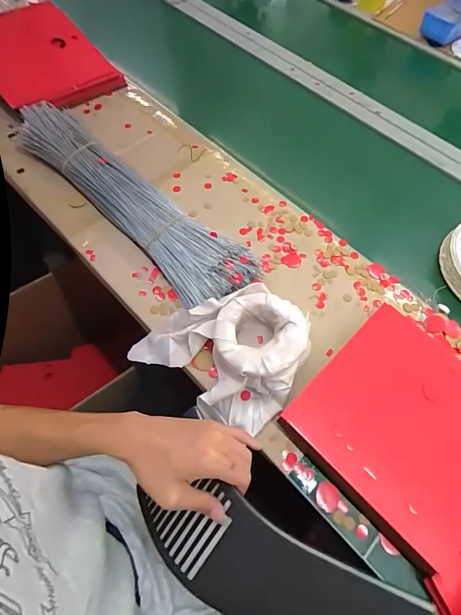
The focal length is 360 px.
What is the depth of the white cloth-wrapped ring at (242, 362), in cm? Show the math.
Endpoints: (169, 316), (282, 409)
Actual size ≈ 19.8 cm
Size in pixels = sqrt((282 - 169)^2 + (409 - 316)^2) = 146 px
Distance = focal length * actual size / size in pixels = 360 * 19.8 / 146 = 48.8 cm
